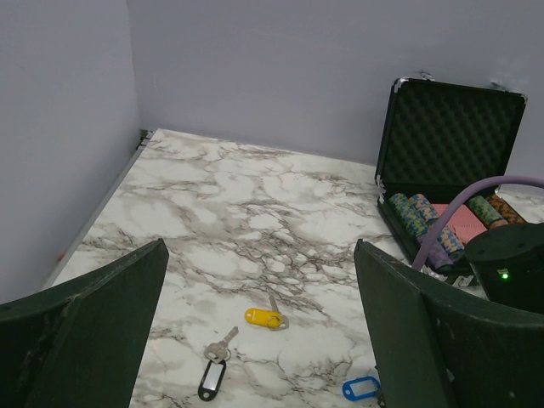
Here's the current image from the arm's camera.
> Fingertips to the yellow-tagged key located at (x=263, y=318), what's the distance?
12.4 inches.
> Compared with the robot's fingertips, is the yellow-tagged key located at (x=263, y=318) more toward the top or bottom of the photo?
Bottom.
